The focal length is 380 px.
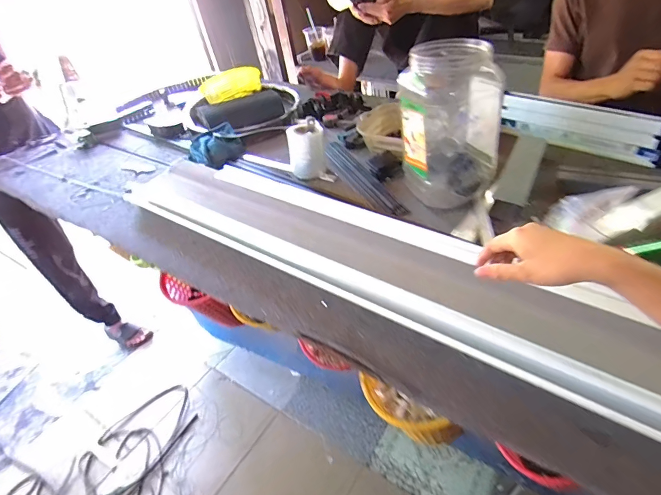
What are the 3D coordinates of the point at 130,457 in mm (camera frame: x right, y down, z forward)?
(-842, 897, 1715)

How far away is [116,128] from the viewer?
4.392ft

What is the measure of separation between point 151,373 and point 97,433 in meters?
0.317

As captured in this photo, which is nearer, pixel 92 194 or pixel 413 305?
pixel 413 305

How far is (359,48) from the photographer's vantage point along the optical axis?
154.0cm

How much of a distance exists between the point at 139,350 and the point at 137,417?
1.388 ft

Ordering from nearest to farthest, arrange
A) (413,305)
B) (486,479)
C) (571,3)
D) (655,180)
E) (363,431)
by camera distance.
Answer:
1. (413,305)
2. (655,180)
3. (571,3)
4. (486,479)
5. (363,431)

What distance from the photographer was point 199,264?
74.7 cm

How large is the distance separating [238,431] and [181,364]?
531 mm

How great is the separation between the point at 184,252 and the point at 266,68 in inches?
89.76

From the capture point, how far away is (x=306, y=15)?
2128mm

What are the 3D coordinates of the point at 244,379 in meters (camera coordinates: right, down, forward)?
(-0.402, 0.639, 1.879)

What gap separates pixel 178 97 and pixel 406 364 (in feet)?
4.359

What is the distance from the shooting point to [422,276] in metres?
0.609

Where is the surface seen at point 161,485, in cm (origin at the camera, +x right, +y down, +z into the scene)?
(-66.5, 95.5, 159.5)

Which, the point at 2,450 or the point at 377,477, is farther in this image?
the point at 2,450

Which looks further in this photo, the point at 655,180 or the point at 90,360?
the point at 90,360

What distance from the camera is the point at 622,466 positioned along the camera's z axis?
0.384 metres

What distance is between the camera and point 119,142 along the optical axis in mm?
1265

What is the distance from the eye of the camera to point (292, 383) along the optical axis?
171.8cm

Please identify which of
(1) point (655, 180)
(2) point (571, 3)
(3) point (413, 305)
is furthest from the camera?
(2) point (571, 3)

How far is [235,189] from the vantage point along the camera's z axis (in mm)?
884

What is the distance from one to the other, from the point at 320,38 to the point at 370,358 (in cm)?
211.5
